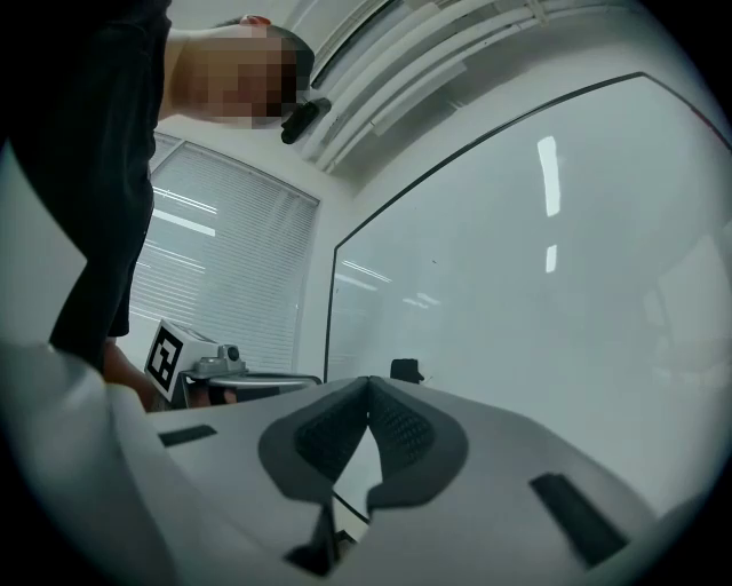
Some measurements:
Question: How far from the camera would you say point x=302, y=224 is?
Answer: 1.070 meters

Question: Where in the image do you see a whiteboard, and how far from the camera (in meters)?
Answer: x=516, y=263, 0.212 meters

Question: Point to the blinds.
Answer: x=217, y=286

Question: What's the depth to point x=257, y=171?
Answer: 0.915 meters

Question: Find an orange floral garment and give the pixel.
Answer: I don't see an orange floral garment.

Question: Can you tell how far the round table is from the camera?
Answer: No round table in view, so I can't say.

